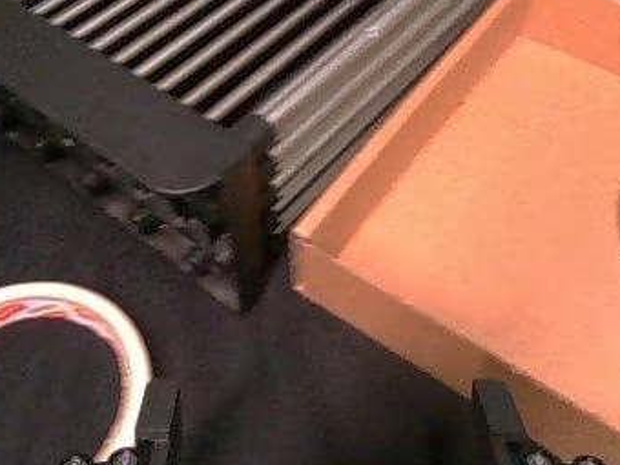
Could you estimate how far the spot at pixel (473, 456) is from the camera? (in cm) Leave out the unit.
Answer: 24.7
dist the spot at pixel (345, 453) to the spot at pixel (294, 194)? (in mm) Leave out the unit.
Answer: 95
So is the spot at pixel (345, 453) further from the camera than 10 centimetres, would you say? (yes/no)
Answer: yes
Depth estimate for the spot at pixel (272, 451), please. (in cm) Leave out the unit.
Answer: 24.9
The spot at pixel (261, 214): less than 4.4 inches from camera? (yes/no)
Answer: no
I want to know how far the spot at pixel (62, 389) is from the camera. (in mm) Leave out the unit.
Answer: 264
